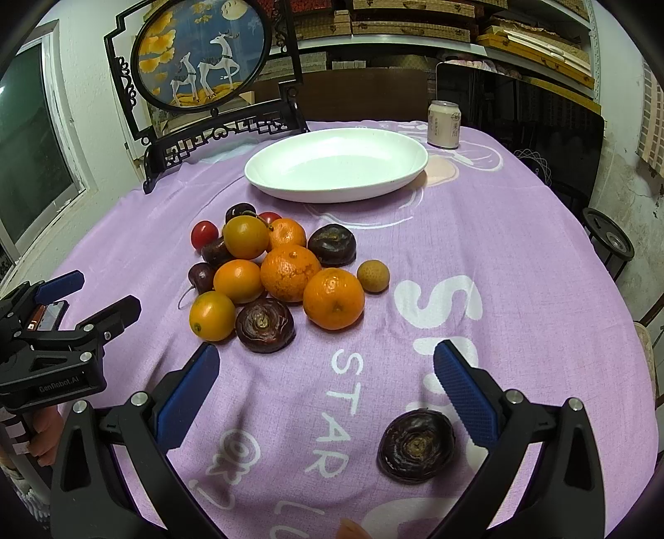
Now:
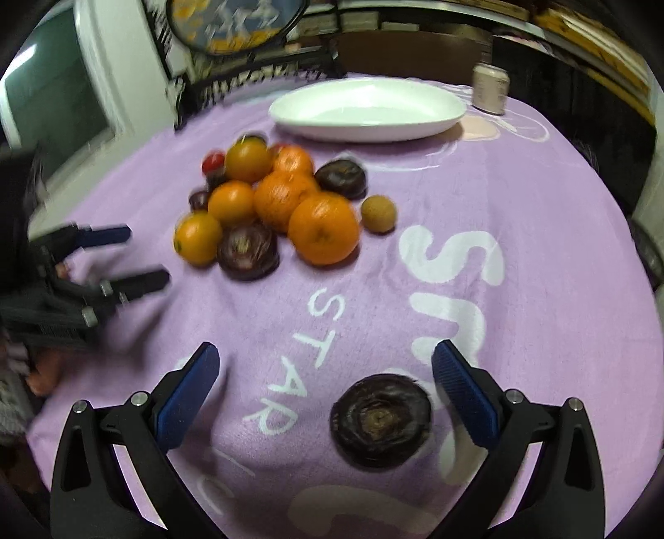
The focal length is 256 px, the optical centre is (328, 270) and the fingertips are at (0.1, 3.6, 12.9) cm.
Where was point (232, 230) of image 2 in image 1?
[245, 306]
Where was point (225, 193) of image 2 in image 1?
[231, 270]
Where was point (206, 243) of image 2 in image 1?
[224, 321]
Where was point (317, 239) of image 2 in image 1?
[333, 311]
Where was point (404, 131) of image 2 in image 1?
[379, 188]
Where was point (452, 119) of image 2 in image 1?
[419, 169]
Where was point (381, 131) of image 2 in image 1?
[358, 191]
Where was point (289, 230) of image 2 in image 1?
[305, 304]
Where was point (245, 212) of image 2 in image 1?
[253, 288]
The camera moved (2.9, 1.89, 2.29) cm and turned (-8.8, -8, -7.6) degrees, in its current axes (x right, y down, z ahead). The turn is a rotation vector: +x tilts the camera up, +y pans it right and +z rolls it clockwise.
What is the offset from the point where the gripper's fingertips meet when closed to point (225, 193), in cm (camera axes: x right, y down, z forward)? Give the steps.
Same point in image 1: (231, 270)
Lens distortion: too large to triangulate
Estimated depth ≈ 16.6 cm
Right of the camera ≈ -7.3 cm
Down from the camera ≈ -5.5 cm
Offset = (right, down, depth) − fingertips = (-7.3, -5.5, 16.6) − (0.1, 3.6, 12.9) = (-7.4, -9.1, 3.7) cm
Would closing now pinch that exact spot? no
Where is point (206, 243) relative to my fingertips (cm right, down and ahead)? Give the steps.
Same point in image 1: (224, 321)
Lens distortion: small
With the camera's turn undone = (224, 321) rotated by (8.8, 8, 7.6) degrees = (262, 269)
Parallax in x = 262 − 206 = 56 px
Pixels from centre = 262 − 328 = -66 px
Depth = (focal length × move right − pixels from centre × move ahead) ÷ parallax = (256 × 2.9 − (-66) × 2.29) ÷ 56 = (742.4 − (-151.14)) ÷ 56 = 893.54 ÷ 56 = 16.0 cm
Right of the camera ≈ -8.4 cm
Down from the camera ≈ -1.9 cm
Offset = (right, down, depth) − fingertips = (-8.4, -1.9, 16.0) − (0.1, 3.6, 12.9) = (-8.5, -5.5, 3.1) cm
Would closing now pinch that exact spot? no
